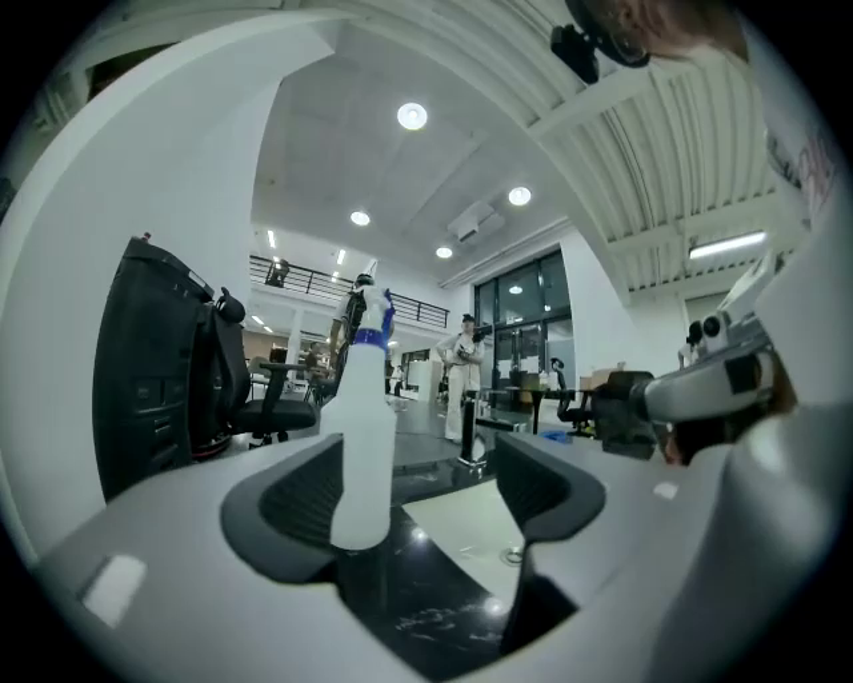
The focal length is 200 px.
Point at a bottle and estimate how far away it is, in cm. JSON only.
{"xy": [363, 452], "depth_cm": 16.4}
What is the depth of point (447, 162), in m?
3.698
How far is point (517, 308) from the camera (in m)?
5.603
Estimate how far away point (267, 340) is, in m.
5.751
